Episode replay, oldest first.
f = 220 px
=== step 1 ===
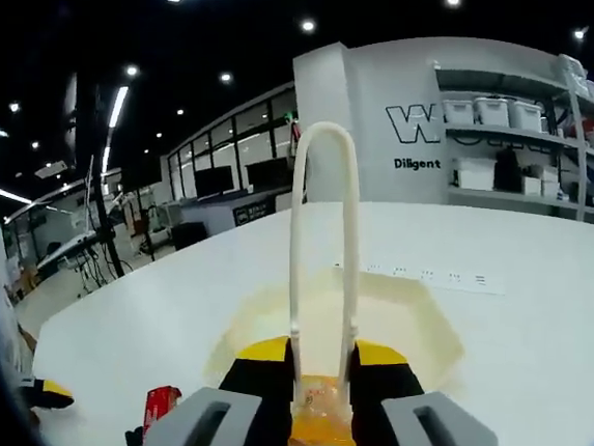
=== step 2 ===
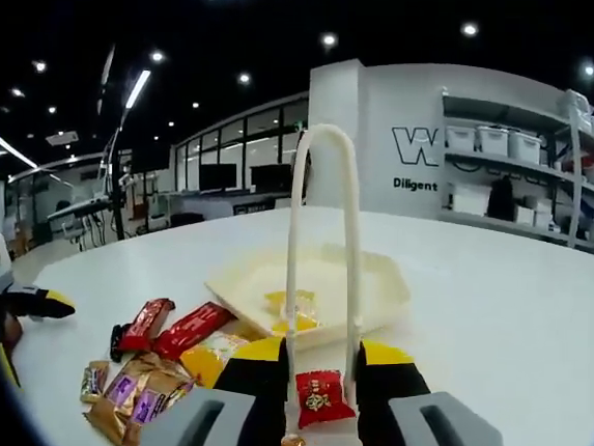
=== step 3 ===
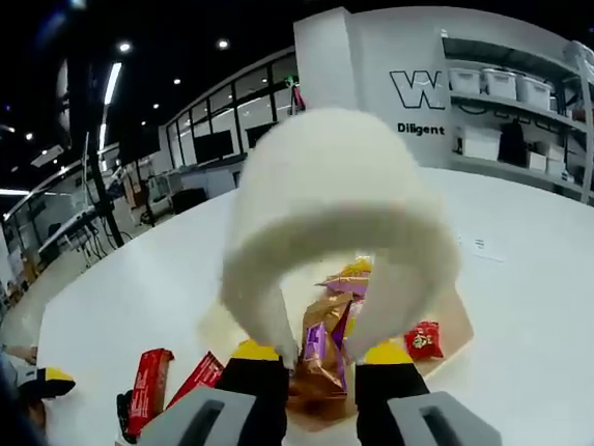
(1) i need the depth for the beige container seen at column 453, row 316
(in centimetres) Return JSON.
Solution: {"result_cm": 11.9}
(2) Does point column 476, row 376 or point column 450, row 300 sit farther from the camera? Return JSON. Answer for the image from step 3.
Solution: {"result": "point column 450, row 300"}
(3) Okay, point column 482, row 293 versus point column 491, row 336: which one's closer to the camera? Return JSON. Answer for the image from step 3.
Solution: {"result": "point column 491, row 336"}
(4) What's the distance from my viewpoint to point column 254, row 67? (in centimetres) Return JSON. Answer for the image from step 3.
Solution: {"result_cm": 306.9}
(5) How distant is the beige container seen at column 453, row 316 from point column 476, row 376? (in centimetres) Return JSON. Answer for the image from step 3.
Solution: {"result_cm": 5.3}
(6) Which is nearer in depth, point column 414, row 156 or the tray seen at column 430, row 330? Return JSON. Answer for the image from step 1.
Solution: {"result": "tray seen at column 430, row 330"}
